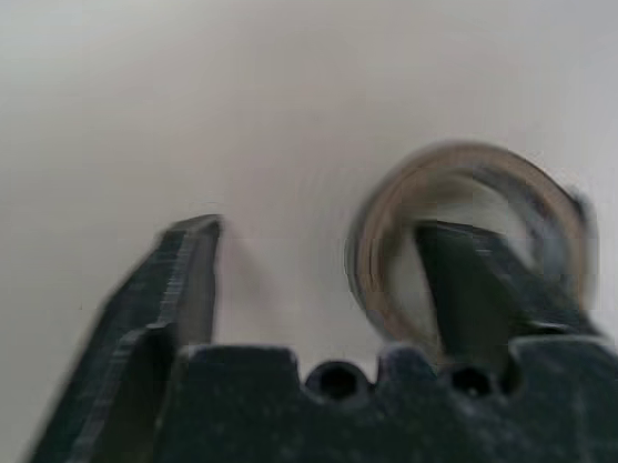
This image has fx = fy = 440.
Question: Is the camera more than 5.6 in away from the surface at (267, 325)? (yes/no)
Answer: No

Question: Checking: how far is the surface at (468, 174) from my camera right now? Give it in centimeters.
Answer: 10

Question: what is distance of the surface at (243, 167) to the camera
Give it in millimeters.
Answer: 111

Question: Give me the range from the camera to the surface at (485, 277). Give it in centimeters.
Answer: 8

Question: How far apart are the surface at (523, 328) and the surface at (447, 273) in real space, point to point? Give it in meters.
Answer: 0.03

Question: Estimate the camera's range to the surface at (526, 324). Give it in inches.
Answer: 3

